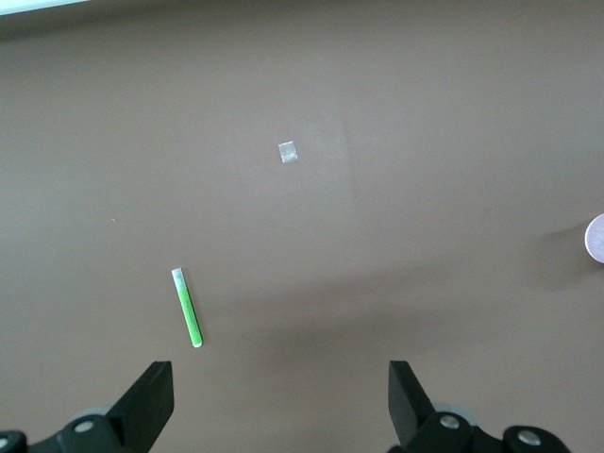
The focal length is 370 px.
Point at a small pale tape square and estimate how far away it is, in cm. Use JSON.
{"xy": [286, 148], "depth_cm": 57.2}
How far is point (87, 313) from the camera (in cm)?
60.5
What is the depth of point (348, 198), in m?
0.572
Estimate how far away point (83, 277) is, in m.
0.601
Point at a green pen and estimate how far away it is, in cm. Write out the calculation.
Position in the image: (176, 273)
Edge pixels: (175, 268), (199, 346)
Apparent span = √((199 - 175)² + (346 - 268)²) = 82 px
True span ≈ 13.3 cm
Distance from the camera = focal length × true span / apparent span = 370 × 13.3 / 82 = 60.0 cm
